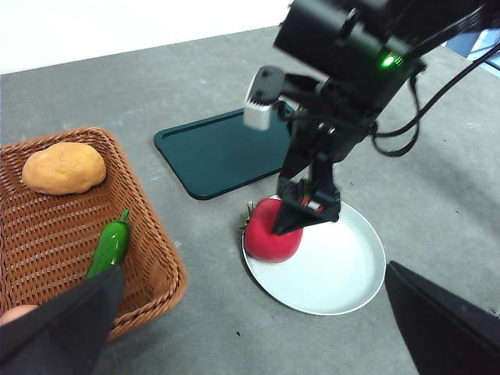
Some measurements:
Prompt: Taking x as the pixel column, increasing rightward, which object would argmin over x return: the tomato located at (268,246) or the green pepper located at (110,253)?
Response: the green pepper

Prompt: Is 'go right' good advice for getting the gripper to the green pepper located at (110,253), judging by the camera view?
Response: no

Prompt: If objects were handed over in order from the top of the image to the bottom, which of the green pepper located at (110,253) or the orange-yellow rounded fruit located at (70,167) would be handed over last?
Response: the green pepper

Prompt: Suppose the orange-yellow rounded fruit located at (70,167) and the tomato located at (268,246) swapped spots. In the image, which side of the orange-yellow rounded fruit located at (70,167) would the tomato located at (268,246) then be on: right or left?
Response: left

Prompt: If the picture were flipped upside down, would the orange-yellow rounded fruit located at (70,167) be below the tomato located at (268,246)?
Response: yes

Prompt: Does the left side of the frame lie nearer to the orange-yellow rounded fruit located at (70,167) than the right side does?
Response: yes

